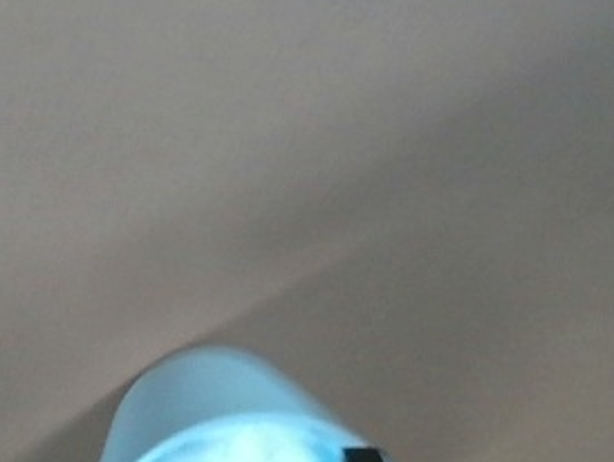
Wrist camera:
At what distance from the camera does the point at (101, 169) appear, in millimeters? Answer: Roughly 248 mm
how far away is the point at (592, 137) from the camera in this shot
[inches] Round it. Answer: Roughly 11 in
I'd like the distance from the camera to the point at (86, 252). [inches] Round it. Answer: Roughly 10 in
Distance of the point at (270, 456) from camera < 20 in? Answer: Yes
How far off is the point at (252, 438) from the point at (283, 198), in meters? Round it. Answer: Roughly 0.07 m
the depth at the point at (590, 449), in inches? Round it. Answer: Roughly 12 in
